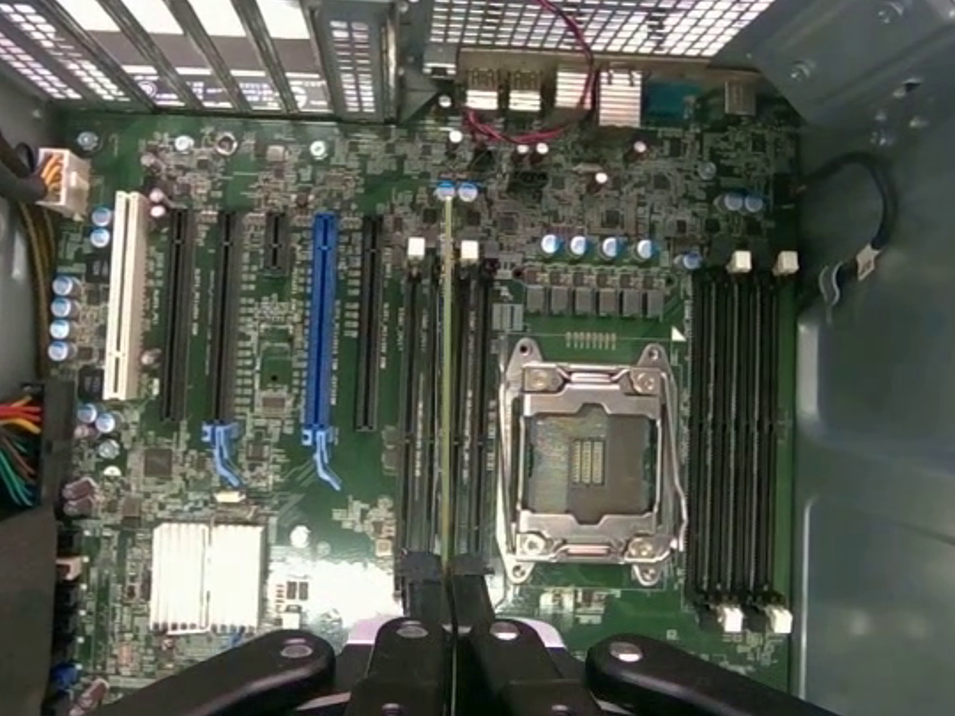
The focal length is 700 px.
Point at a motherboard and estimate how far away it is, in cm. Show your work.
Position in the image: (301, 306)
Edges: (78, 401), (790, 390)
Span in pixels = sqrt((790 - 78)**2 + (401 - 390)**2) = 712 px
Actual span ~ 30.3 cm
Distance from the camera = focal length * actual span / span in pixels = 700 * 30.3 / 712 = 29.8 cm
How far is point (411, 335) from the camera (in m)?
0.295
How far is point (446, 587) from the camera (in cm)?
12.2
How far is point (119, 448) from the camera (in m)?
0.291
